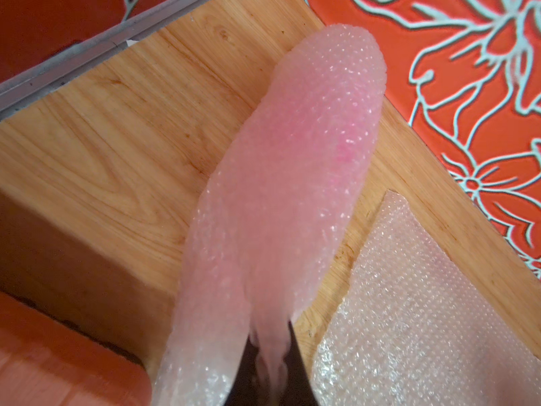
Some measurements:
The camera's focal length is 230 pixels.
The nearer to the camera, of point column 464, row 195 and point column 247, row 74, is point column 247, row 74.
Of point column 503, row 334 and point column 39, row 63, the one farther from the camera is point column 503, row 334.
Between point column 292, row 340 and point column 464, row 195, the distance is 460 mm.
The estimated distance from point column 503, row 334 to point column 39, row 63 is 659 mm.
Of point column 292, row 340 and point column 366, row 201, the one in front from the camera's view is point column 292, row 340.
